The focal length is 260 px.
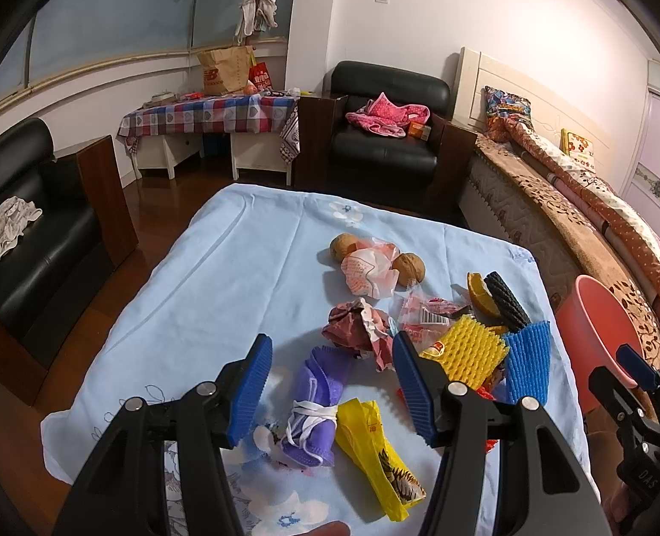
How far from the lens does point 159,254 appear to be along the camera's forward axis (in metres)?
0.99

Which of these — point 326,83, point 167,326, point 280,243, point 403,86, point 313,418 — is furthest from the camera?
point 326,83

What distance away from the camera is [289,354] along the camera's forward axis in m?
0.21

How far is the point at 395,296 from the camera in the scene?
0.28 m

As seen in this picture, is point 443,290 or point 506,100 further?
point 506,100

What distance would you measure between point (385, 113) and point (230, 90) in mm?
1013

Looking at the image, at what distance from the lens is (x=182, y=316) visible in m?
0.22

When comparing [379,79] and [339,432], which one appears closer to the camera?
[339,432]

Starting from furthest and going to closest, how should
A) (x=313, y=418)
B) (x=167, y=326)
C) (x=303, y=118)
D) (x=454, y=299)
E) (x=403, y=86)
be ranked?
(x=403, y=86) > (x=303, y=118) > (x=454, y=299) > (x=167, y=326) > (x=313, y=418)

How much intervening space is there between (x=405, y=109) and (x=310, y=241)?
145.5cm

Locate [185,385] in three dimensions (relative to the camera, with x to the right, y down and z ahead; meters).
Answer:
(-0.118, 0.095, 0.175)

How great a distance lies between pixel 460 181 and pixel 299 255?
1247 mm

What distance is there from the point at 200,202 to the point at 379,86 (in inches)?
51.58

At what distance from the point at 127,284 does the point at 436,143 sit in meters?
1.60

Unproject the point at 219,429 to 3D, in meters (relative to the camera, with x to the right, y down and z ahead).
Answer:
(-0.032, 0.046, 0.060)

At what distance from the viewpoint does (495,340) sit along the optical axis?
182 millimetres

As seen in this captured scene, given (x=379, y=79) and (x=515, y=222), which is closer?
(x=515, y=222)

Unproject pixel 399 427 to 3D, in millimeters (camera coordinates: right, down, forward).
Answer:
(54, 124, 172)

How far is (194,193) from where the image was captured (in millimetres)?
1375

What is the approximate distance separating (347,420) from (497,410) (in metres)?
0.12

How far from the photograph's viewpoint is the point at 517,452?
0.146 ft

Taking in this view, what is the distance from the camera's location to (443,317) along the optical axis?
0.729 ft

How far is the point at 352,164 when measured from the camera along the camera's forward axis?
1.26m
